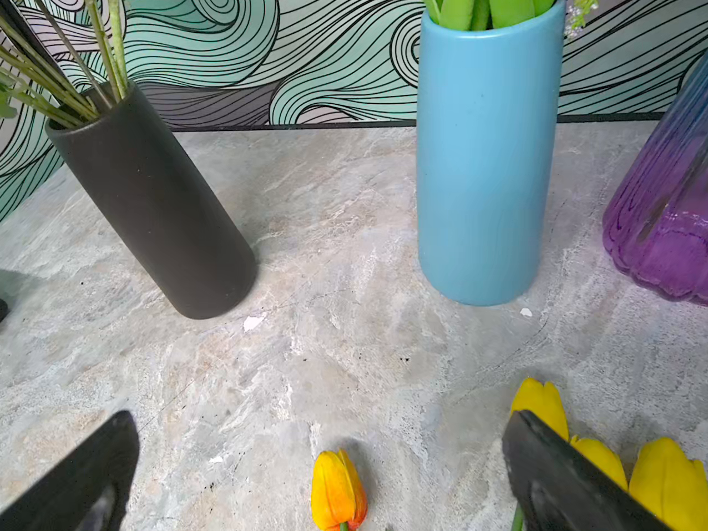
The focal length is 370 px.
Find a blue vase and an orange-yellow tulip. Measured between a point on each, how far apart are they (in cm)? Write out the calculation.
Blue vase: at (489, 74), depth ≈ 20.1 cm
Orange-yellow tulip: at (337, 499), depth ≈ 23.4 cm
Difference across the image ≈ 25.0 cm
Depth difference = 23.4 - 20.1 = 3.3 cm
Distance = sqrt(difference across the image^2 + depth difference^2) = sqrt(25.0^2 + 3.3^2) = 25.2 cm
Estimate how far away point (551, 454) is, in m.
0.08
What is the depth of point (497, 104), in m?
0.21
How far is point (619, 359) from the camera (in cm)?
27.4
